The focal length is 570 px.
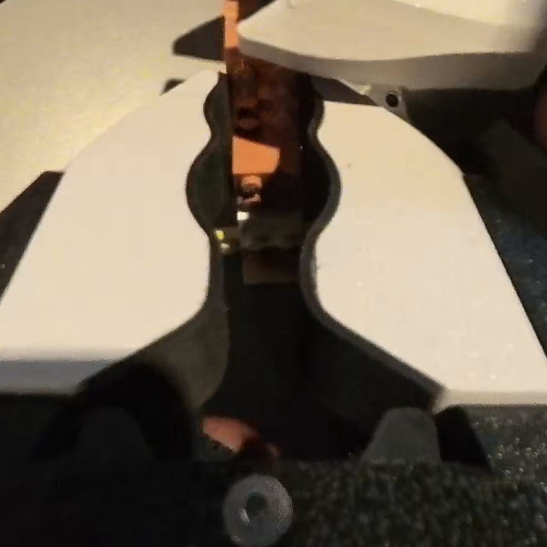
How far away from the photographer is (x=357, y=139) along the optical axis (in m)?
0.100

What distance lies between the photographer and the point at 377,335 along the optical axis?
73 mm

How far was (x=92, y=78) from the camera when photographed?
0.530 feet

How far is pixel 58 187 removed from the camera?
0.089 meters

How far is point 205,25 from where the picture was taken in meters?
0.172

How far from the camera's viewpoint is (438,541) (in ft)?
0.181

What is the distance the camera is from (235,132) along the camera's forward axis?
125mm
